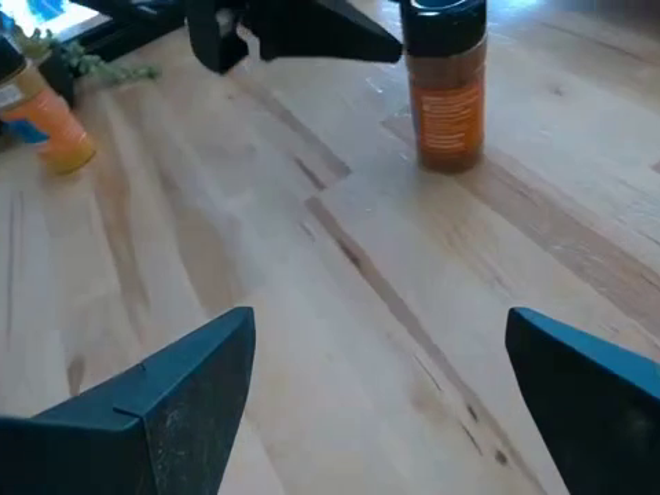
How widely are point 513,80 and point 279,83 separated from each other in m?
0.21

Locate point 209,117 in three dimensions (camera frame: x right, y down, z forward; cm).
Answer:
(-11.0, -11.9, 41.2)

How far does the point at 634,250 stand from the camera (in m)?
0.23

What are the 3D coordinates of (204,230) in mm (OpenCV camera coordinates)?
(-89, -12, 318)

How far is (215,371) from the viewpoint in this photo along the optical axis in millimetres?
82

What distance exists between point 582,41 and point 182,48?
16.45 inches

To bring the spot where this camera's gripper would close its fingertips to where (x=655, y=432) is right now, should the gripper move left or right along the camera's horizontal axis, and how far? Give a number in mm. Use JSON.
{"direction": "right", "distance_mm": 33}

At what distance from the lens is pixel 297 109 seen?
0.38 m

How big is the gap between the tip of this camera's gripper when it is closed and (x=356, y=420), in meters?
0.12

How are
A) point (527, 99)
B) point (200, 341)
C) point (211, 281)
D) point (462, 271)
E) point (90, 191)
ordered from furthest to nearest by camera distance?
point (90, 191), point (527, 99), point (211, 281), point (462, 271), point (200, 341)

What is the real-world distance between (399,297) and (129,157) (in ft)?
0.95

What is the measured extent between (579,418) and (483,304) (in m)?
0.16

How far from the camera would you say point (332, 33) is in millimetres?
243

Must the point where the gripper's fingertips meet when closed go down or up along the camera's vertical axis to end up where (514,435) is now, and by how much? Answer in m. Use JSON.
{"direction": "down", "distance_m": 0.061}

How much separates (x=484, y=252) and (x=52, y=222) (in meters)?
0.34

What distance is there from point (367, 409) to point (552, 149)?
0.663ft

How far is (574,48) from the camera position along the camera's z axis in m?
0.34

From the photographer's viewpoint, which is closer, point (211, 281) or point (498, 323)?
point (498, 323)

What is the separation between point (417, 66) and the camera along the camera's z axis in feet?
0.80

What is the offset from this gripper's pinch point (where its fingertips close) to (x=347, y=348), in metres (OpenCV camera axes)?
(-0.004, 0.034, 0.125)

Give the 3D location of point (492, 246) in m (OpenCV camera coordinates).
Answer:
(0.092, 0.000, 0.250)

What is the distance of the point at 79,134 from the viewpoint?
1.327 feet

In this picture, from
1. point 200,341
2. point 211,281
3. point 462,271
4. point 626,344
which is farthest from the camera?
point 211,281

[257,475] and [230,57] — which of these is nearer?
[257,475]

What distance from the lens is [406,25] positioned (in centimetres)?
23.0

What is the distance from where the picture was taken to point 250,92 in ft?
1.38
